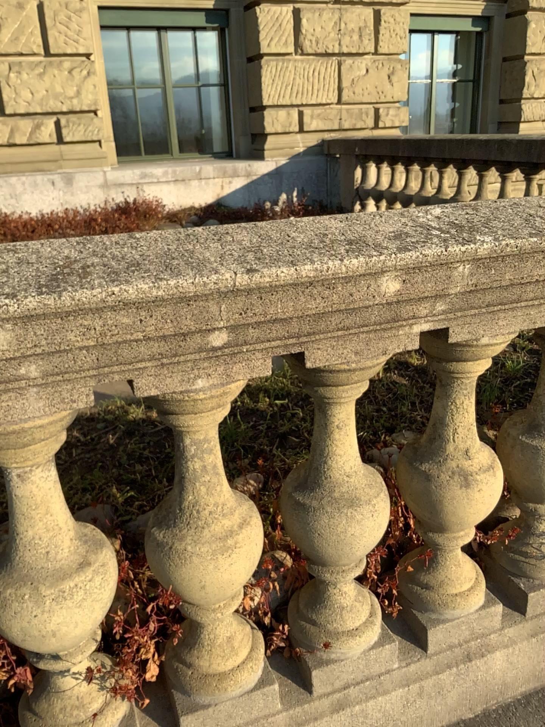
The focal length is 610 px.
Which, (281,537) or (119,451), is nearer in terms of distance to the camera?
(281,537)

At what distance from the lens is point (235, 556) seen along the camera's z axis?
0.99 metres

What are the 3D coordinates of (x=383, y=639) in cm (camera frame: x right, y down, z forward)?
(22, 57, 122)

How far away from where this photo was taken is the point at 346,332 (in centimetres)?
89

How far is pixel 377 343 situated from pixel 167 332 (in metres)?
0.35

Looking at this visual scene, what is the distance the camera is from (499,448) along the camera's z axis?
1680 mm

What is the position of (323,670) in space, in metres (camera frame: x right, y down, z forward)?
(0.10, 0.60, 1.16)

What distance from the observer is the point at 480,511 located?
45.8 inches

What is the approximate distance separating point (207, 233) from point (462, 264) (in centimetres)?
36

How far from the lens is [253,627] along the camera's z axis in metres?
1.18

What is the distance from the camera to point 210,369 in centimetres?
86

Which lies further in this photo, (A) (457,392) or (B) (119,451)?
(B) (119,451)

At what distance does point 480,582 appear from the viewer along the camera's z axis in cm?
128

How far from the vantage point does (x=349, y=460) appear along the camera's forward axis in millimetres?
1105

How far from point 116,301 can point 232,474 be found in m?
1.09

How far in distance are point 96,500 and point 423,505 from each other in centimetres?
86

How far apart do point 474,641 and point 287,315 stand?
894 mm

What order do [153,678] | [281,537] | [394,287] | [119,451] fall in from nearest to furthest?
[394,287], [153,678], [281,537], [119,451]

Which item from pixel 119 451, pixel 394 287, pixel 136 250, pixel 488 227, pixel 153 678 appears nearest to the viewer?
pixel 136 250

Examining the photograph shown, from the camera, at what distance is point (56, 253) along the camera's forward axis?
77cm

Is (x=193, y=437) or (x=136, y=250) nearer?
(x=136, y=250)

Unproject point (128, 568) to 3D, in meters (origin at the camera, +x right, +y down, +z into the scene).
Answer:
(-0.27, 0.39, 1.13)

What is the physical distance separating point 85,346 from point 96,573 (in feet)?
1.34
